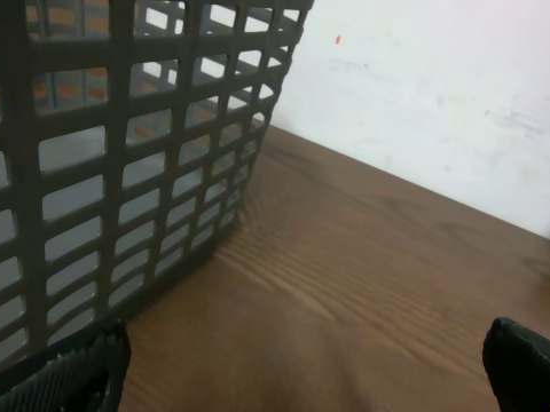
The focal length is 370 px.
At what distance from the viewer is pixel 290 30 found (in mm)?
244

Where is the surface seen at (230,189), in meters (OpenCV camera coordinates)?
(-0.033, -0.013, 0.291)

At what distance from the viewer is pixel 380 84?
0.556 m

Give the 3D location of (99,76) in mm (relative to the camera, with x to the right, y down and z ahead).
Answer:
(-185, -137, 406)

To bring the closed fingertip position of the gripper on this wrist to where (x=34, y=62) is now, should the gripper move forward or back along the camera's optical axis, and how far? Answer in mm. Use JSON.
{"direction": "forward", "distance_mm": 20}

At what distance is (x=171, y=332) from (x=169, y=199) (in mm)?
116

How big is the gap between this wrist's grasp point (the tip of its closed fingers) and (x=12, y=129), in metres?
0.107

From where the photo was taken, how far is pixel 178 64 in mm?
168

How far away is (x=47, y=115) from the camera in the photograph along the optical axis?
0.127 meters

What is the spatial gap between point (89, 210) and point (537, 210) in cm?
59.8

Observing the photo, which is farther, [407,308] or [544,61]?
[544,61]

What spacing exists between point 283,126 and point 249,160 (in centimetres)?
38.3

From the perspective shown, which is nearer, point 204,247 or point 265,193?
point 204,247

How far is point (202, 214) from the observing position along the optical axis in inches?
10.82

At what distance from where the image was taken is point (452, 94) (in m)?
0.518

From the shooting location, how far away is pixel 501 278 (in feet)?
1.393

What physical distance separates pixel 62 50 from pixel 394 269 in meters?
0.358

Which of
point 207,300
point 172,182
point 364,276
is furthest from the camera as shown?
point 364,276

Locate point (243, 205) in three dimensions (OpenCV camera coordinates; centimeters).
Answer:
(-3.5, -0.1, 43.2)

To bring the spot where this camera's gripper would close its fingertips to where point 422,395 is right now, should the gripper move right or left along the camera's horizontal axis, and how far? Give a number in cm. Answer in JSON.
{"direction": "right", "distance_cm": 10.7}

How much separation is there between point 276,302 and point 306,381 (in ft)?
0.242

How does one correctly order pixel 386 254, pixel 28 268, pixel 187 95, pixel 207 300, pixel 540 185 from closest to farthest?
pixel 28 268 < pixel 187 95 < pixel 207 300 < pixel 386 254 < pixel 540 185

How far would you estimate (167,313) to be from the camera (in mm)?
292

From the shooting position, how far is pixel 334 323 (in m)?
0.318

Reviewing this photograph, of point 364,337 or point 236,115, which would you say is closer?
point 236,115

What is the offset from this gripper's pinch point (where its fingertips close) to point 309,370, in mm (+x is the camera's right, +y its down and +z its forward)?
(20, 89, 181)

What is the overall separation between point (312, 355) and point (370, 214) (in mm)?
238
